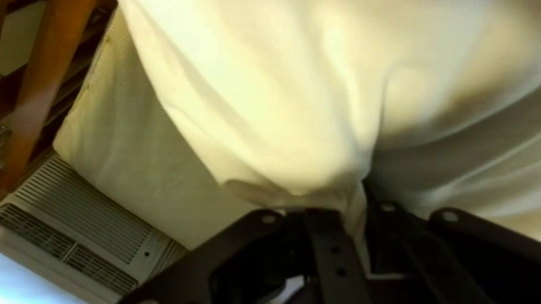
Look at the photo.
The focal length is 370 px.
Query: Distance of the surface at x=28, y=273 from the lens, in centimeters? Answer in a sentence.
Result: Relative to the camera, the surface at x=28, y=273 sits at a depth of 98.7 cm.
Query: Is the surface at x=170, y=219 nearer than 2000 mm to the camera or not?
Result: Yes.
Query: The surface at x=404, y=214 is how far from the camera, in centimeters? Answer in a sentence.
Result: Seen from the camera, the surface at x=404, y=214 lies at a depth of 12.4 cm.
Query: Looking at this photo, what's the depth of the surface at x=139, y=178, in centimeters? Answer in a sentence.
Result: Along the camera's viewing axis, the surface at x=139, y=178 is 100.0 cm out.
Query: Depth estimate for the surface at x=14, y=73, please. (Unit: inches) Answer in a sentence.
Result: From the viewpoint of this photo, the surface at x=14, y=73 is 30.6 in away.
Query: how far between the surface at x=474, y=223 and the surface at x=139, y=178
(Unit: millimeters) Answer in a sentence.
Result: The real-world distance between the surface at x=474, y=223 and the surface at x=139, y=178 is approximately 976 mm.
